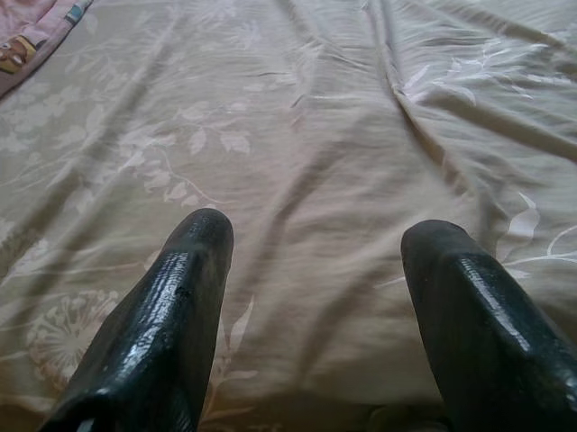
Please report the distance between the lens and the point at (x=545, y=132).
33.9 cm
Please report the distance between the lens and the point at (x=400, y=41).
46.0 cm
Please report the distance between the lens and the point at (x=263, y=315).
28.5 cm
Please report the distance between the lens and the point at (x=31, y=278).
32.6 cm
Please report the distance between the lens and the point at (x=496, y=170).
32.0 cm
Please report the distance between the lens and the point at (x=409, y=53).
44.1 cm
